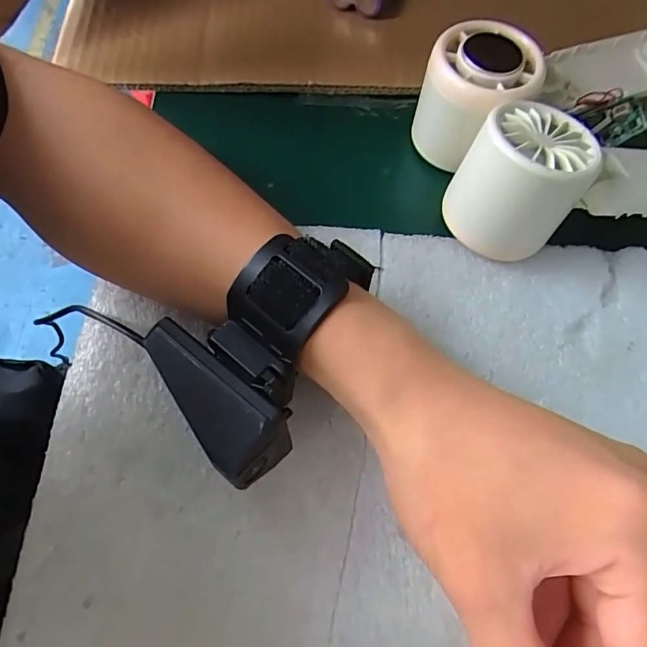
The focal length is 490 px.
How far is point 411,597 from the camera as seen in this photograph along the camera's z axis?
0.191m

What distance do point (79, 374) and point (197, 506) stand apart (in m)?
0.082

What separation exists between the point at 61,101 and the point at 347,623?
0.794ft

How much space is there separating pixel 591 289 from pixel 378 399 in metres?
0.147

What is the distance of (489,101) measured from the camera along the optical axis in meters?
0.225

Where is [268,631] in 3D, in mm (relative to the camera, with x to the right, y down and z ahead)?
(-21, 117, 185)

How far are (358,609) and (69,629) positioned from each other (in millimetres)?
109

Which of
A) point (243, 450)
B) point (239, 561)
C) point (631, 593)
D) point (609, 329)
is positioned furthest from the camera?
point (609, 329)

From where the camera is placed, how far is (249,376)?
182 mm

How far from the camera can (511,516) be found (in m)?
0.137

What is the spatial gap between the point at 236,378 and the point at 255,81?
0.195 m

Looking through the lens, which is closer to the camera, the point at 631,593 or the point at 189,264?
the point at 631,593

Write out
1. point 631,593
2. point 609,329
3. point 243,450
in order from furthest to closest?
point 609,329
point 243,450
point 631,593

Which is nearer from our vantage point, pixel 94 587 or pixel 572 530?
pixel 572 530

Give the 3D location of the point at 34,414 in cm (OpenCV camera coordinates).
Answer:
(-19.4, 6.1, 32.8)

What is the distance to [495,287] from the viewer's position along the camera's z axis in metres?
0.243

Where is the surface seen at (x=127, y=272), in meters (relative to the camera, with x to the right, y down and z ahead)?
(-0.084, -0.022, 0.209)

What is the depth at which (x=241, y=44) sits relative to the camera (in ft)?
0.975

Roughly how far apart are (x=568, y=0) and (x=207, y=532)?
43.5 centimetres

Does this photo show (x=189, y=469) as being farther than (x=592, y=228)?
No

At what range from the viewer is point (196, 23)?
0.987ft

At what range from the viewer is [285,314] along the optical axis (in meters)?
0.169

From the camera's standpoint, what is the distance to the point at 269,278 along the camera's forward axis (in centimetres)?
17.1
